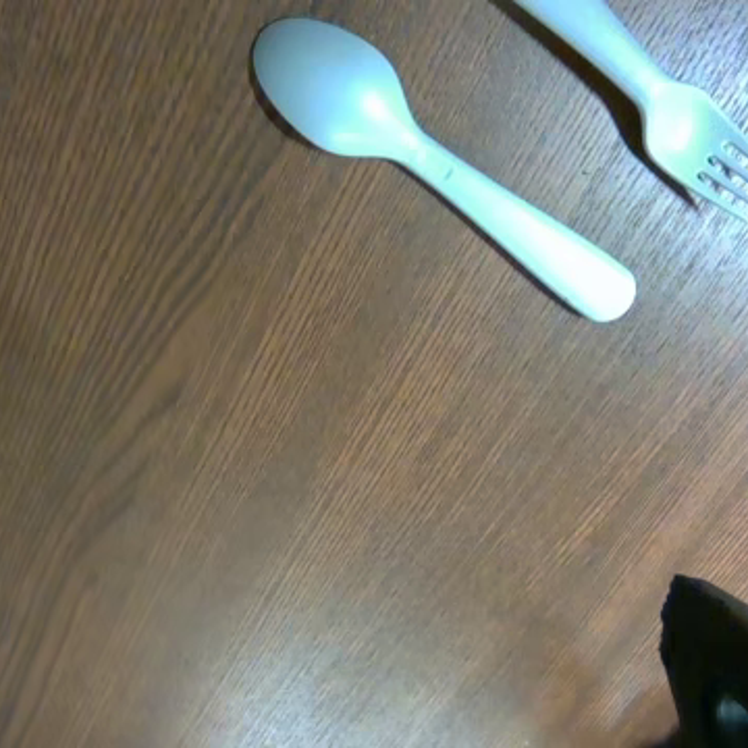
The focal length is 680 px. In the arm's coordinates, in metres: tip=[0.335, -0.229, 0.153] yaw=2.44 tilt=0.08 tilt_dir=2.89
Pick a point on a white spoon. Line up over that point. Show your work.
White spoon: at (325, 75)
Where the gripper would land: (272, 297)
Offset right in the picture: about 0.016 m
Offset up in the picture: about 0.074 m
Picture right, in the arm's axes = (cos(yaw), sin(yaw)) = (cos(2.44), sin(2.44)) = (-0.764, 0.645)
Picture up, in the arm's axes = (-sin(yaw), cos(yaw)) = (-0.645, -0.764)
Move = offset right * picture right + offset up * picture up = 0.016 * (-0.764, 0.645) + 0.074 * (-0.645, -0.764) = (-0.060, -0.046) m
Target = tip + move = (0.335, -0.229) + (-0.060, -0.046) = (0.275, -0.275) m
Distance to move = sqrt((-0.060)^2 + (-0.046)^2) = 0.076 m
Lined up to begin with (within 0.02 m)? 0.076 >= 0.02, so no
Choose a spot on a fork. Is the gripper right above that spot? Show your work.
Fork: at (695, 142)
Where the gripper would land: (272, 297)
Offset right in the picture: about 0.142 m
Offset up in the picture: about 0.055 m
Picture right, in the arm's axes = (cos(yaw), sin(yaw)) = (cos(2.44), sin(2.44)) = (-0.764, 0.645)
Picture up, in the arm's axes = (-sin(yaw), cos(yaw)) = (-0.645, -0.764)
Move = offset right * picture right + offset up * picture up = 0.142 * (-0.764, 0.645) + 0.055 * (-0.645, -0.764) = (-0.144, 0.050) m
Target = tip + move = (0.335, -0.229) + (-0.144, 0.050) = (0.191, -0.179) m
Distance to move = sqrt((-0.144)^2 + 0.050^2) = 0.152 m
Lined up (within 0.02 m)? 0.152 >= 0.02, so no
